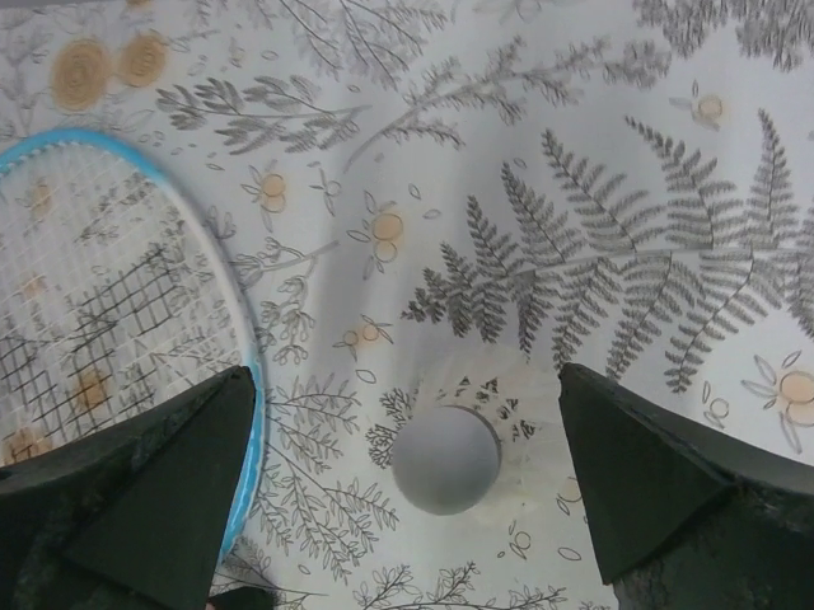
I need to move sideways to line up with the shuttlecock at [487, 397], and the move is 3.1 cm right.
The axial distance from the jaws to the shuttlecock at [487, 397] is 2.6 cm.
